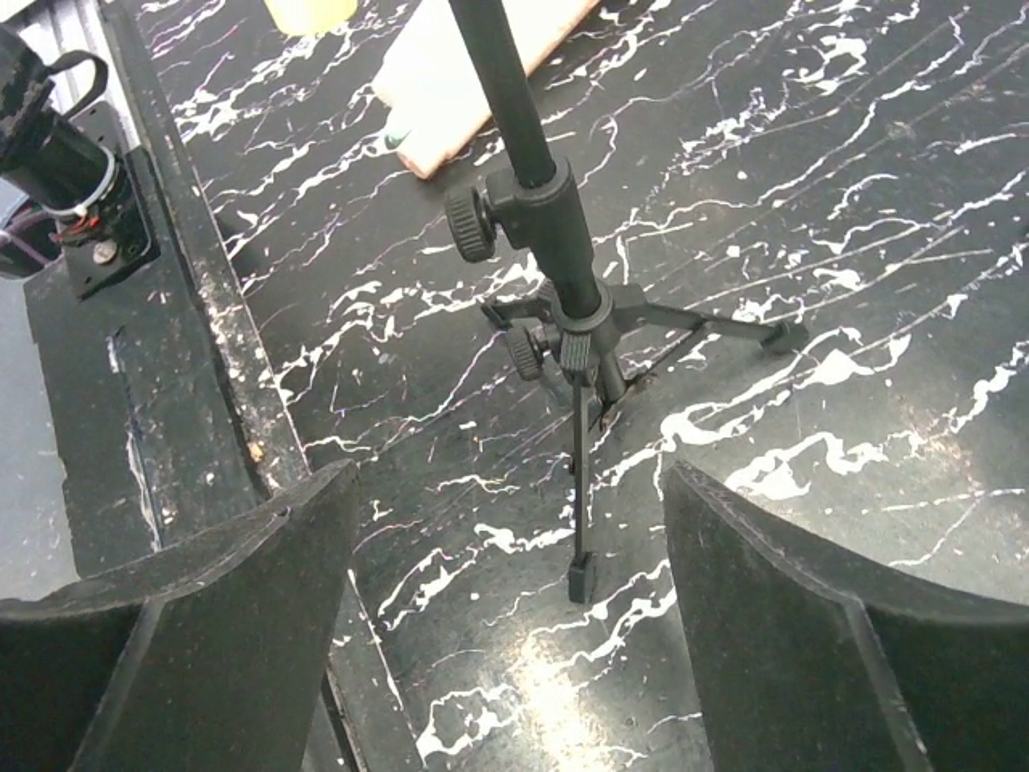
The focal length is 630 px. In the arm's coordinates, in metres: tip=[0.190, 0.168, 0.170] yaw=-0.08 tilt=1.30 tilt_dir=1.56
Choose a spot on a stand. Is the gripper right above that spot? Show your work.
Stand: pixel (531, 200)
Where the gripper would land: (602, 573)
Gap right in the image: about 0.007 m (as if seen from straight overhead; perspective puts the point's pixel left of the landing spot)
Gap up in the image: about 0.081 m
Image right, in the arm's axes = (cos(yaw), sin(yaw)) = (cos(-0.08), sin(-0.08)) = (0.997, -0.080)
Image up, in the arm's axes = (-sin(yaw), cos(yaw)) = (0.080, 0.997)
Move = gap right * image right + gap up * image up = 0.007 * (0.997, -0.080) + 0.081 * (0.080, 0.997) = (0.013, 0.080) m
New position = tip + move = (0.190, 0.168) + (0.013, 0.080) = (0.203, 0.248) m
Length of the move = sqrt(0.013^2 + 0.080^2) = 0.081 m
Lined up (within 0.02 m)? 0.081 >= 0.02, so no
